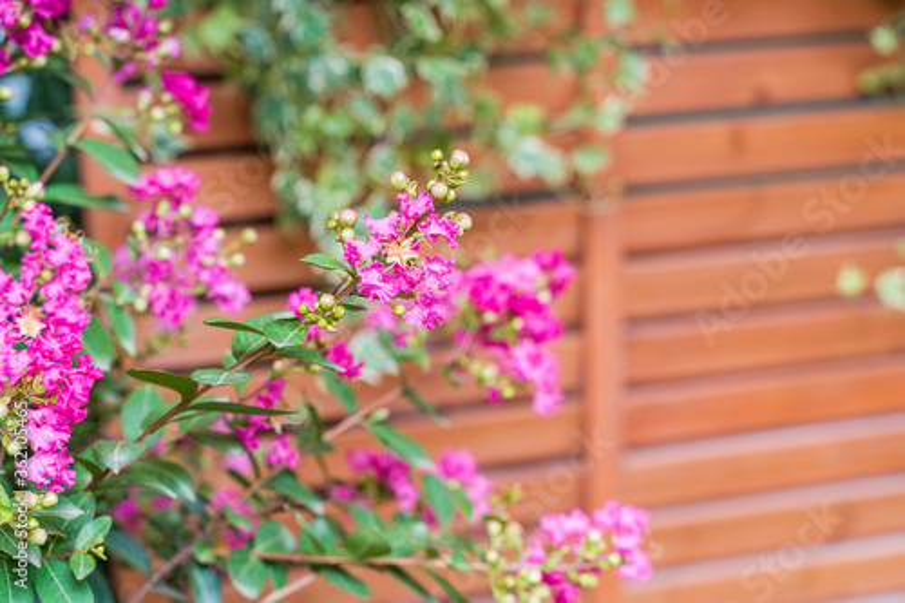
Query: Point 51,297 — depth, in mm?
Result: 860
Query: The plant stem near 183,408 — depth, in mm?
Result: 870
Query: The green leaf near 236,408 — depth, in mm?
Result: 850
Query: Point 502,328 — depth, in mm?
Result: 1091
